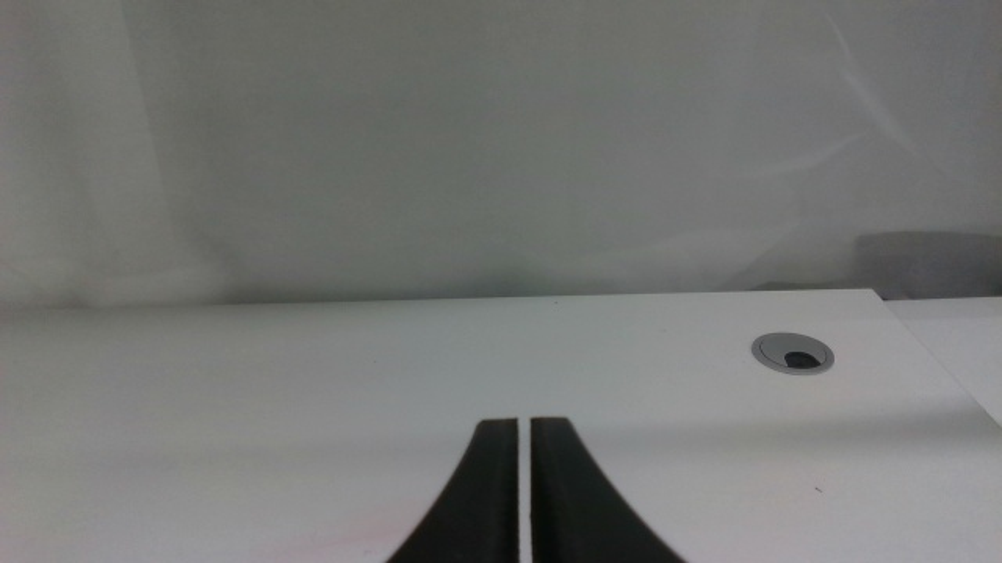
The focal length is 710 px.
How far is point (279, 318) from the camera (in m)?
0.59
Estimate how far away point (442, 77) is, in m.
0.53
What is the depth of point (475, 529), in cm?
8.2
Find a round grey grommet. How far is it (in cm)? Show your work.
Position in the image: (788, 352)
Edge pixels: (753, 354), (833, 354)
Apparent span = 833 − 753 = 80 px
Physical span ≈ 5.7 cm
Distance = focal length × physical span / apparent span = 710 × 5.7 / 80 = 50.6 cm
